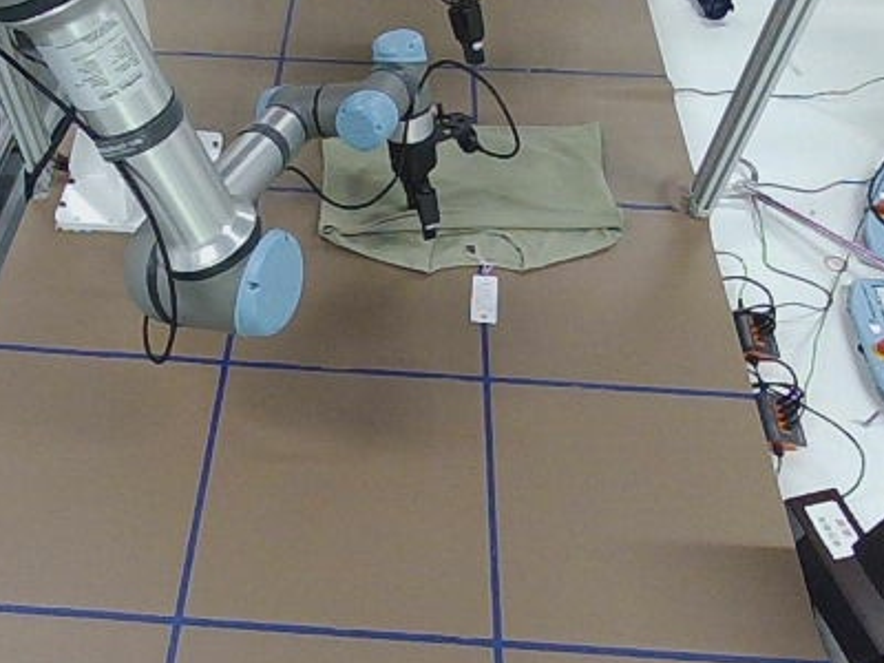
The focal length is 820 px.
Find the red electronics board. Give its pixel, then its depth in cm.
(754, 328), 137.5 cm
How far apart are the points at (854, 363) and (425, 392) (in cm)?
76.0
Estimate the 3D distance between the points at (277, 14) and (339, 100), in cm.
81.4
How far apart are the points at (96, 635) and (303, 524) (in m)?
0.295
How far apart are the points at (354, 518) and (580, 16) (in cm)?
133.6
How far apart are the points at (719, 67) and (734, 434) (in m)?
1.105
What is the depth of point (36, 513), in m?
1.104
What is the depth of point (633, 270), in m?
1.363
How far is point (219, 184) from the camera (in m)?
0.813
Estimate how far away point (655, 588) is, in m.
1.047
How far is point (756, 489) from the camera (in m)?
1.128
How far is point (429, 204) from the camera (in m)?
1.291
